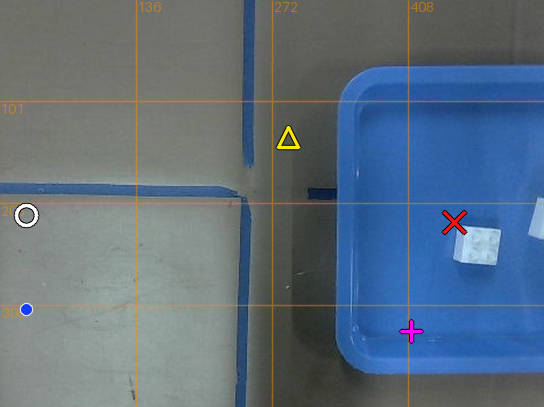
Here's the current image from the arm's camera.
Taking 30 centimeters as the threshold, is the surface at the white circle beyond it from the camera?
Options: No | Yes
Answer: Yes
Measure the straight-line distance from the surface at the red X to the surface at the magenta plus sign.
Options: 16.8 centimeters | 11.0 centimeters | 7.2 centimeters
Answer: 11.0 centimeters
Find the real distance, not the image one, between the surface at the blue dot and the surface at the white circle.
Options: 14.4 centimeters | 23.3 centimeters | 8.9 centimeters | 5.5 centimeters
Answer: 8.9 centimeters
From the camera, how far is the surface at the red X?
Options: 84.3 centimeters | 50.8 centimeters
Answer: 50.8 centimeters
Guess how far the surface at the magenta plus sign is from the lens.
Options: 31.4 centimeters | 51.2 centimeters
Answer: 51.2 centimeters
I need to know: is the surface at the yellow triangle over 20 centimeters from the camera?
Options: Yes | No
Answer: Yes
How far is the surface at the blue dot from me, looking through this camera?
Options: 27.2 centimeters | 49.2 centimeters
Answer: 49.2 centimeters
